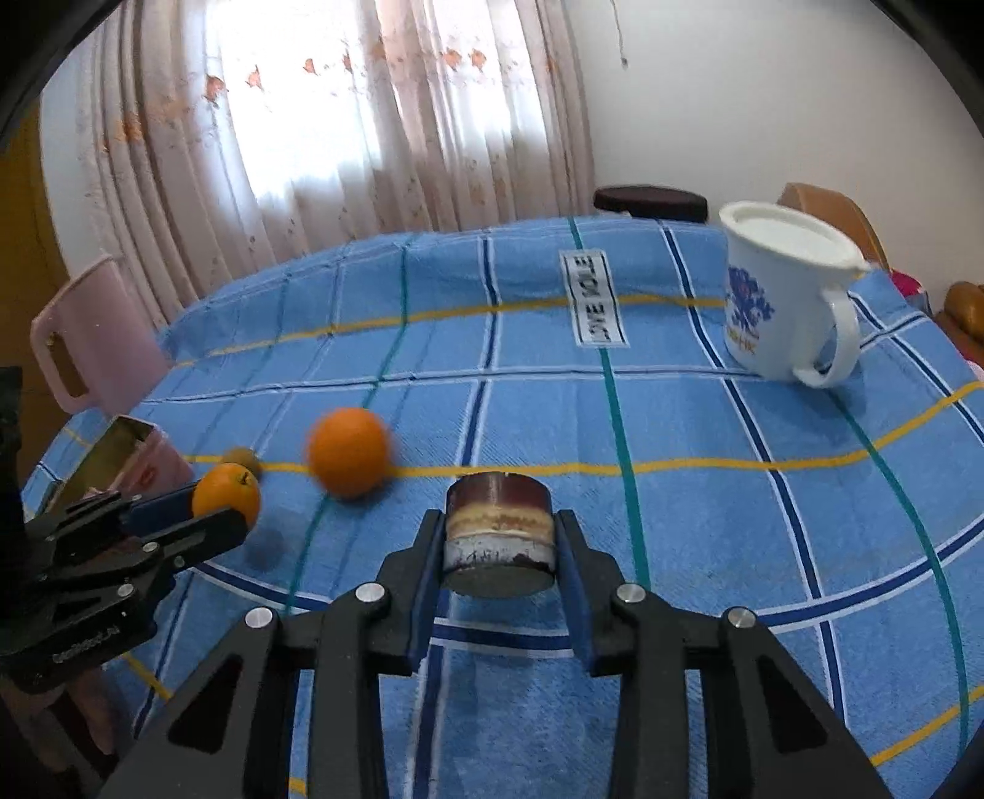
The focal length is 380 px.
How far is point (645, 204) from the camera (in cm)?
148.6
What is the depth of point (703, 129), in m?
1.382
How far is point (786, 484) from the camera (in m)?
0.142
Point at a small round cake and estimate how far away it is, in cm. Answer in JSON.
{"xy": [500, 553], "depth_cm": 9.5}
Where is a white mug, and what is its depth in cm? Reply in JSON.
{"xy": [791, 265], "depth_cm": 13.9}
